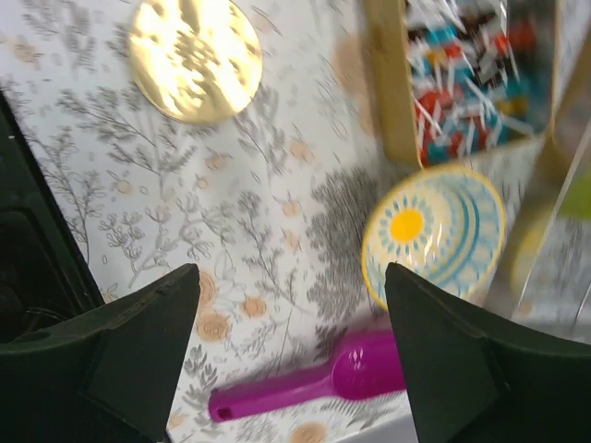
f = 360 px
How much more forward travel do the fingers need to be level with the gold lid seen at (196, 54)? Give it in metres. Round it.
0.15 metres.
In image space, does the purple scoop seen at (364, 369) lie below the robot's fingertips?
Yes.
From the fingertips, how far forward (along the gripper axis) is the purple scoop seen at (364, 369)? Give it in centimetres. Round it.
3 centimetres.
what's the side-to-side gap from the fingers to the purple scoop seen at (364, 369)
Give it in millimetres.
65 millimetres right.
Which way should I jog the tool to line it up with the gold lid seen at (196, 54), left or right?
Left.
